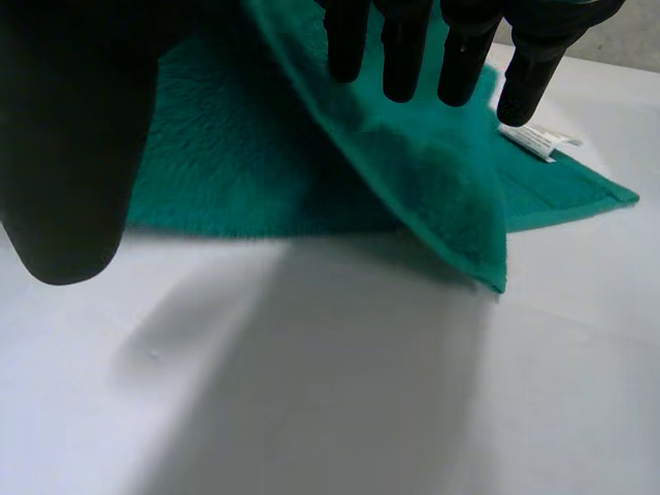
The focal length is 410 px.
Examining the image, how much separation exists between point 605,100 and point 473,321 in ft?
1.256

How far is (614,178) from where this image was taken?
0.263 m

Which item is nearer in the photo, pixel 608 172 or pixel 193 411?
pixel 193 411

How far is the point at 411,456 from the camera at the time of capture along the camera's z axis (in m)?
0.119

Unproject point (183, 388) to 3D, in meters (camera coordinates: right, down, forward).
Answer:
(-0.044, 0.044, 0.125)

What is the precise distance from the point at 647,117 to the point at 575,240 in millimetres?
281

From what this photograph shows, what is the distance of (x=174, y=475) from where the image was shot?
109 millimetres

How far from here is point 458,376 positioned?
5.40 inches

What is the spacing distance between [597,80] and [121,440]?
1.887 ft

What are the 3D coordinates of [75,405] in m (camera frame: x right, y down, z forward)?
(-0.074, 0.048, 0.118)

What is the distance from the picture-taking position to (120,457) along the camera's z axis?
0.363 feet

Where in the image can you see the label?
(536, 140)

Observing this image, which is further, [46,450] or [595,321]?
[595,321]

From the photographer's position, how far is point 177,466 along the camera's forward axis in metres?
0.111

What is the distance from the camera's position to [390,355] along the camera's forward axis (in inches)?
5.49

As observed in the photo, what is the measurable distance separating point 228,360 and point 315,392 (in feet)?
0.098

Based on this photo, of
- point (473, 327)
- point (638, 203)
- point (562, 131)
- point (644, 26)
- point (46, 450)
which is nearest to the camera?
point (46, 450)

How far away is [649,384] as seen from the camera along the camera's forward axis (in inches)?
5.65
